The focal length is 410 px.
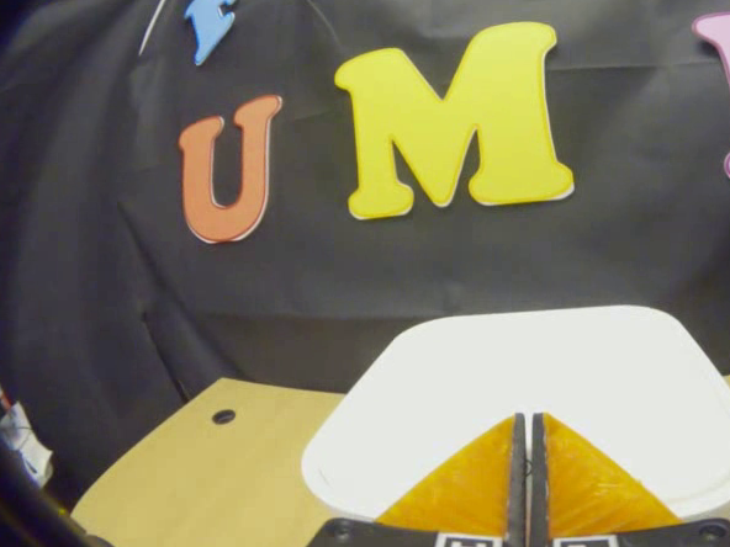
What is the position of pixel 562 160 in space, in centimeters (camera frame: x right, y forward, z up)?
(25.3, 45.7, 17.5)

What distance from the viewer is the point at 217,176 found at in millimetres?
761

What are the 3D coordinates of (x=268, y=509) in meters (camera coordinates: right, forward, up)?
(-0.188, 0.468, -0.369)

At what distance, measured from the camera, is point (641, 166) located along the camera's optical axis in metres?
0.401

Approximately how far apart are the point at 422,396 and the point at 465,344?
60mm

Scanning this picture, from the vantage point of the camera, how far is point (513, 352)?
25.4 centimetres

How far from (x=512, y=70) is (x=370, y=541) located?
58.3 cm

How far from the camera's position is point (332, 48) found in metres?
0.594

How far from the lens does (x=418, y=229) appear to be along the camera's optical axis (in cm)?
58.7

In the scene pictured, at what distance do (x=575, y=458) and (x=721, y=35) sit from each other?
60.8 centimetres

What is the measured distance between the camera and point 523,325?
0.272 m

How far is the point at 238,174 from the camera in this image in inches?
28.80

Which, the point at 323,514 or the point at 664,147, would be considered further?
the point at 323,514

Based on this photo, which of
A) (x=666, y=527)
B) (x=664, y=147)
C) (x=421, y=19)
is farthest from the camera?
(x=421, y=19)

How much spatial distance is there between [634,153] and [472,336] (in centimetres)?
37.2

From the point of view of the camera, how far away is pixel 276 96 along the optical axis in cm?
66.2

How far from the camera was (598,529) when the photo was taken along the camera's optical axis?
0.207ft

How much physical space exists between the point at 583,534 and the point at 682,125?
54.0cm

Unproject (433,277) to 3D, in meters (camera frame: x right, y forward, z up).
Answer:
(0.103, 0.591, -0.007)

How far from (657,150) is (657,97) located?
0.088m

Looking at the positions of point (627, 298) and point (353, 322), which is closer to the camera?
point (627, 298)

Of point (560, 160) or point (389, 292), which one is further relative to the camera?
point (389, 292)

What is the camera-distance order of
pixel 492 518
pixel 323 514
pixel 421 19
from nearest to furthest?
pixel 492 518 < pixel 323 514 < pixel 421 19
